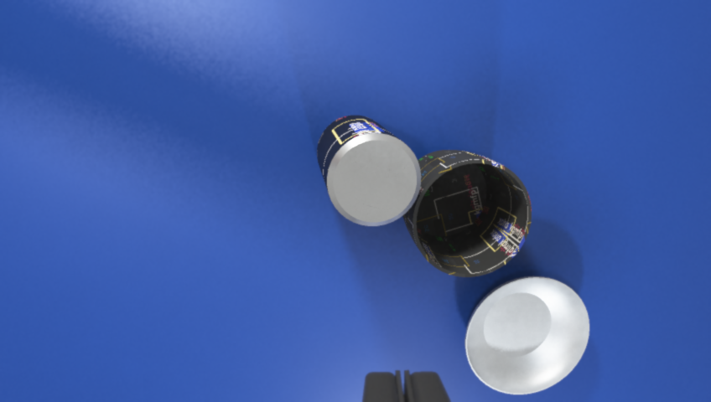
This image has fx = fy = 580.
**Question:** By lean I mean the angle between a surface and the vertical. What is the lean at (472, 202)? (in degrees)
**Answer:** 90

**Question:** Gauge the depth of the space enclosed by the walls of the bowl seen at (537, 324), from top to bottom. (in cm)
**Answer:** 2.5

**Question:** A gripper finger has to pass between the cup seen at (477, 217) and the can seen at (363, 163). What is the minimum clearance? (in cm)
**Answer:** 1.3

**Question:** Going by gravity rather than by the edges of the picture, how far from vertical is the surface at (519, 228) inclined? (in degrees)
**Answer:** 1

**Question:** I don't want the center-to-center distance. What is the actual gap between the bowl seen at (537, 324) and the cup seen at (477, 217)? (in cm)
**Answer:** 4.9

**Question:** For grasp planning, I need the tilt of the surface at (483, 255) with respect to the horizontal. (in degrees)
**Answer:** 88

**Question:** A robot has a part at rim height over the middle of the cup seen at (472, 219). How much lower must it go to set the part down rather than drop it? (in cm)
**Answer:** 8.0

